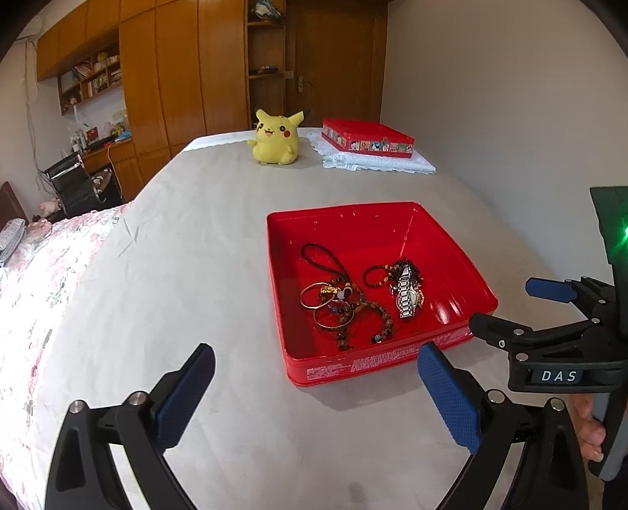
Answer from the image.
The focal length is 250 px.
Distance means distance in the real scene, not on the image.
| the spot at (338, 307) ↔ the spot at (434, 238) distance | 19.2 centimeters. |
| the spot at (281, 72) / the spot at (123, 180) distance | 178.0 centimeters. |
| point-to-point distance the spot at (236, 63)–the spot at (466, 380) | 219.9 centimeters. |
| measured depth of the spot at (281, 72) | 178.4 centimeters. |
